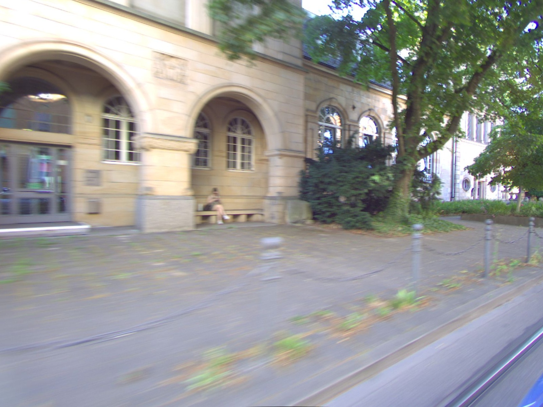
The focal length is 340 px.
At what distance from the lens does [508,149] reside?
20298 millimetres

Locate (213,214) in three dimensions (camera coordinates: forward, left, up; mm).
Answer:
(13109, 2225, -416)

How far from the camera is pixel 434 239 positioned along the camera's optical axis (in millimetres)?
10214

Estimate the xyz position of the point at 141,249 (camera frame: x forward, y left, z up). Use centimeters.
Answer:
(738, 278, -94)

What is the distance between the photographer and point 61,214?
40.0 ft

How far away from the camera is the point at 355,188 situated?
11.2 meters

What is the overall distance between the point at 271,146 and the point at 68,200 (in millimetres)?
7080

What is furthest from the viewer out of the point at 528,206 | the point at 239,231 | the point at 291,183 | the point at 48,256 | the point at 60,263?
the point at 528,206

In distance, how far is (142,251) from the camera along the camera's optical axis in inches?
283

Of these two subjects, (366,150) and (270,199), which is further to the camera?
(270,199)

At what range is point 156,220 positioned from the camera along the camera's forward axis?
10114 mm

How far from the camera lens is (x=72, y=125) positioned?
10883mm

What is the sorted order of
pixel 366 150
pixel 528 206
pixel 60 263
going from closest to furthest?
1. pixel 60 263
2. pixel 366 150
3. pixel 528 206

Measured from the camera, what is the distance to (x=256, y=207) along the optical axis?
14.8 meters

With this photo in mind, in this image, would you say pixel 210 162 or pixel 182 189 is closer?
pixel 182 189

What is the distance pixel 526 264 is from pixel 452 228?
6103 millimetres

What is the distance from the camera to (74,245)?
24.9 feet

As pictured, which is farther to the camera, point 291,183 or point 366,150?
point 291,183

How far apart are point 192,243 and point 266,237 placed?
6.86 ft

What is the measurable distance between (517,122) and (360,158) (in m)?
8.68

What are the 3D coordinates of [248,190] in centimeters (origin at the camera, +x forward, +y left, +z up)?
(1461, 98, 55)

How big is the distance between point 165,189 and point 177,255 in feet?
13.0

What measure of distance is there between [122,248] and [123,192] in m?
4.79
